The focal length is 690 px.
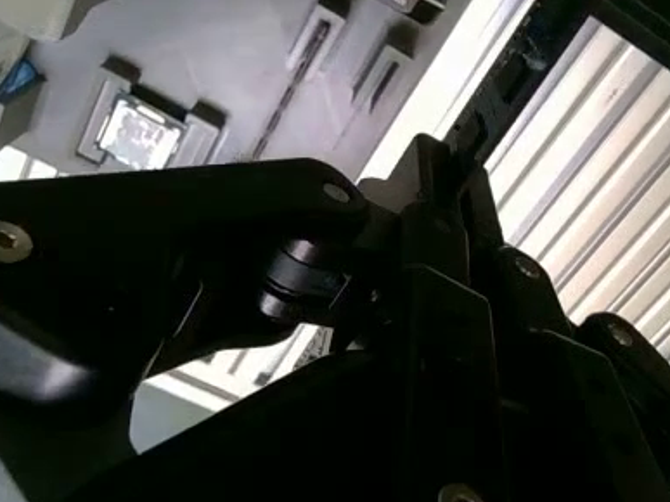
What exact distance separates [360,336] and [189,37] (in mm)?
268

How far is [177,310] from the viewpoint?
9.3 centimetres

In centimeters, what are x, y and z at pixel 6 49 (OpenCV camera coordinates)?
(-14.8, -9.2, 32.2)

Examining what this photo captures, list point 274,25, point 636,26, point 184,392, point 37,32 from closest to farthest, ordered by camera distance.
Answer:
1. point 636,26
2. point 37,32
3. point 274,25
4. point 184,392

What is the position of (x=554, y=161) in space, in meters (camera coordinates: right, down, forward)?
(0.119, -0.048, 0.356)

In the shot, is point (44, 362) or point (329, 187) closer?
point (44, 362)

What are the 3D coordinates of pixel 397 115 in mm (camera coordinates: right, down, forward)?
(33, -71, 353)

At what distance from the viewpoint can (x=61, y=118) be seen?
1.205 ft

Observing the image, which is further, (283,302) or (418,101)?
(418,101)

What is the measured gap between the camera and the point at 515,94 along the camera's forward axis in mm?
132

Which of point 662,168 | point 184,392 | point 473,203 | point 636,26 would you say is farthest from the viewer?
point 184,392

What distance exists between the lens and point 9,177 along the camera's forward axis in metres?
0.416

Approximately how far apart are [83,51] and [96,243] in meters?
0.297

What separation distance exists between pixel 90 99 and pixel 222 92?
64 millimetres

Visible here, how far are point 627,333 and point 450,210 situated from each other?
0.124ft

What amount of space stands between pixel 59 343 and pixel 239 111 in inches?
11.64

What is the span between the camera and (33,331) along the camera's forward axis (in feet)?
0.232

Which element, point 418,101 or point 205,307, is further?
point 418,101

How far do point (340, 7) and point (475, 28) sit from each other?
2.61 inches

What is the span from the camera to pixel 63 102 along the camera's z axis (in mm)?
362

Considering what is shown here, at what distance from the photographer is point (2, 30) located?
308 mm

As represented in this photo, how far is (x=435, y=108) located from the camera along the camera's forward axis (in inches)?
13.72

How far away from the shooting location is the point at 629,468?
0.074 m
